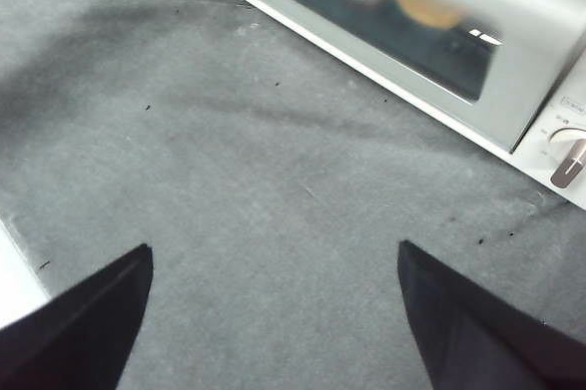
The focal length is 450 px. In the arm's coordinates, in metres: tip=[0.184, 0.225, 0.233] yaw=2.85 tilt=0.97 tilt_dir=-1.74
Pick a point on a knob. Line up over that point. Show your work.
Knob: at (567, 141)
Spot straight below the gripper: (327, 371)
Offset right in the image ≈ 0.153 m
Offset up in the image ≈ 0.109 m
Image right, in the arm's axes = (cos(yaw), sin(yaw)) = (cos(2.85), sin(2.85)) = (-0.958, 0.287)
Image up, in the arm's axes = (-sin(yaw), cos(yaw)) = (-0.287, -0.958)
Move = offset right × image right + offset up × image up = 0.153 × (-0.958, 0.287) + 0.109 × (-0.287, -0.958) = (-0.178, -0.061) m
Goal = tip + move = (0.184, 0.225) + (-0.178, -0.061) = (0.006, 0.164) m
Distance to move = √((-0.178)² + (-0.061)²) = 0.188 m
Lined up before moving (within 0.02 m)? 0.188 ≥ 0.02, so no
